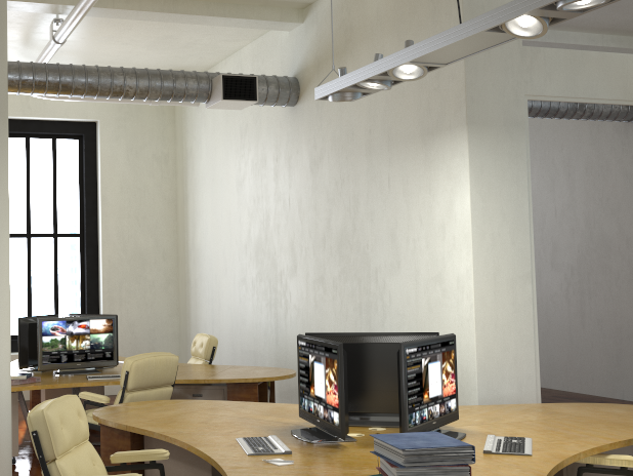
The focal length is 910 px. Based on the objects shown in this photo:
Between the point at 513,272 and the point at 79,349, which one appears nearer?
the point at 513,272

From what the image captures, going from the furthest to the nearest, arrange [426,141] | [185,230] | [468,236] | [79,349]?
[185,230]
[79,349]
[426,141]
[468,236]

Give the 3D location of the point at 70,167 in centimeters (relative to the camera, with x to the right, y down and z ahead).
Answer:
(-576, -165, 2075)

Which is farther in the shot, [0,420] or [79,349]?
[79,349]

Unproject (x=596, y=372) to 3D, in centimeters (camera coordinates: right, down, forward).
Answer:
(360, 176, 1261)

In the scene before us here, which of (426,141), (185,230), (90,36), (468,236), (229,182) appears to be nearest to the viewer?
(468,236)

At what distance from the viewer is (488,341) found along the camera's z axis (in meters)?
7.17

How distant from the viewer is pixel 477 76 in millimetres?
7256

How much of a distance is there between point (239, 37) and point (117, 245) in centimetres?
388

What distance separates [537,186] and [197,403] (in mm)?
8292

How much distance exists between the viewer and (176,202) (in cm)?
1331

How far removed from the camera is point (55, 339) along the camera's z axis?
27.9 ft

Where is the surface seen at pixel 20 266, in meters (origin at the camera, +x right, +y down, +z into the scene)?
(-6.67, 0.64, 19.87)

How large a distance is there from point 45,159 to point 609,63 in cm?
1521

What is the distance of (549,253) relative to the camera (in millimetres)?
13355

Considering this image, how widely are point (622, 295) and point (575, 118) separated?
94.0 inches

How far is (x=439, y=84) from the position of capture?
24.6 ft

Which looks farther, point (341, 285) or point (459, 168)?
point (341, 285)

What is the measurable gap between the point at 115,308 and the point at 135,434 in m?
7.13

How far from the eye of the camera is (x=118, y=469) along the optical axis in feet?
16.5

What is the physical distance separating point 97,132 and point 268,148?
3.65m

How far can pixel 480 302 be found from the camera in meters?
7.16

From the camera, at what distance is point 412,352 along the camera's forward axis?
4935 mm
